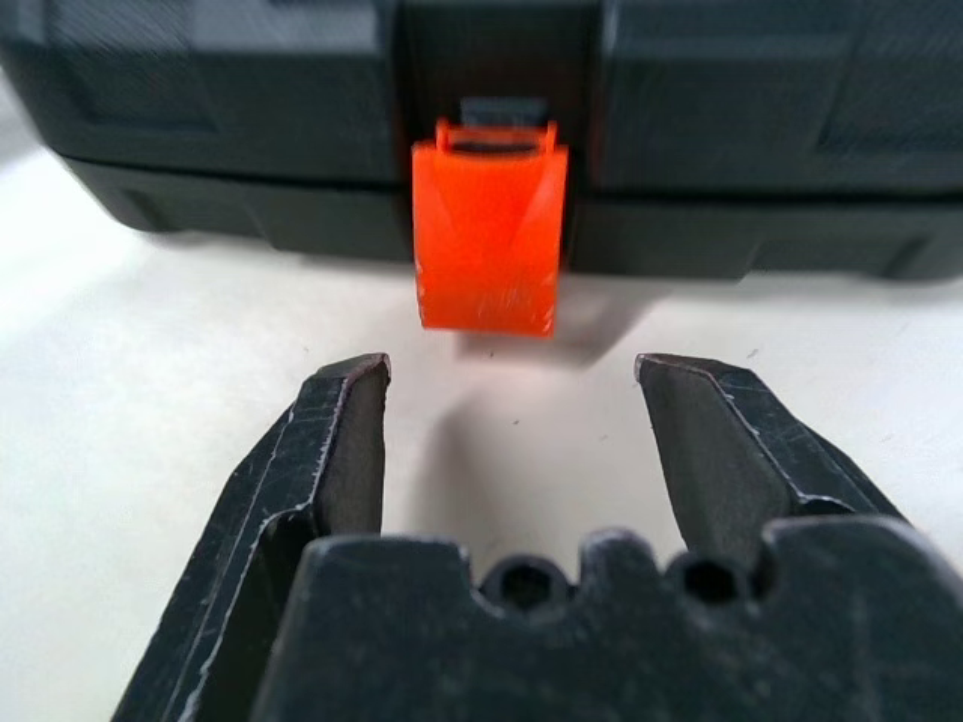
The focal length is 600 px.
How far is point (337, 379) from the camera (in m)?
0.084
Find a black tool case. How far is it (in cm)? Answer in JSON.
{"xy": [602, 106], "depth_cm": 9.4}
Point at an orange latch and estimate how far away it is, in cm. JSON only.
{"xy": [489, 226], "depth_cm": 9.8}
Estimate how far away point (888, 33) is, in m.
0.081
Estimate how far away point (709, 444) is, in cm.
7.9
